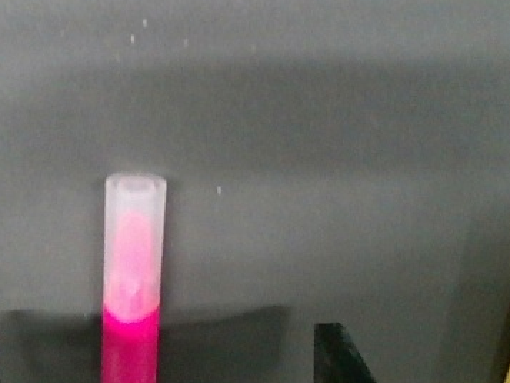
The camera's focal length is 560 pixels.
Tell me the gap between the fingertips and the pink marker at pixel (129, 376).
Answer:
10 millimetres
